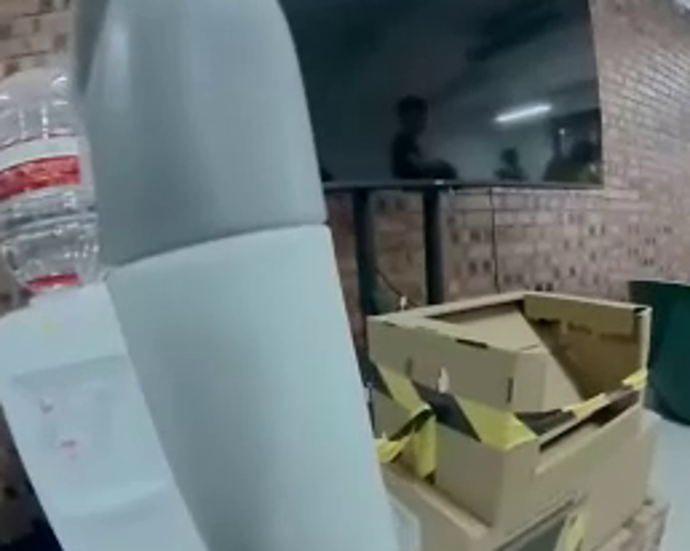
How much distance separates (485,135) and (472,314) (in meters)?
0.558

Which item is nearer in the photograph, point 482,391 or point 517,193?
point 482,391

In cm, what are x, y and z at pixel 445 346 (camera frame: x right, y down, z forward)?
(13.5, 9.4, 53.1)

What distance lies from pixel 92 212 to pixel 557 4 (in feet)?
4.639

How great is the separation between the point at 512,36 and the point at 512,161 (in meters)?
0.373

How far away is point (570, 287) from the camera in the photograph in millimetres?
1855

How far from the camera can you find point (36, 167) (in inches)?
28.68

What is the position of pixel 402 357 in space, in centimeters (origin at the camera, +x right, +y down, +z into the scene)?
(8.9, 12.5, 61.6)

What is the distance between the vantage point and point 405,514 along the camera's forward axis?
0.593m

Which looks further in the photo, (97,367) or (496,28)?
(496,28)

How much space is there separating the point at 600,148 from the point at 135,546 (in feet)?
5.781

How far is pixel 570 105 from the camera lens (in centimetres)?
115.9

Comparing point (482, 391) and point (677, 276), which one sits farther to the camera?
point (677, 276)

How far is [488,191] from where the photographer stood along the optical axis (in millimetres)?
1594

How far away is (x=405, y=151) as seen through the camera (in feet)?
3.245

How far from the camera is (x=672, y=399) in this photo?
5.113 ft

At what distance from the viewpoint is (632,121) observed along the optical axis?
1968 mm

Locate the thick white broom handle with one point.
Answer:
(239, 341)
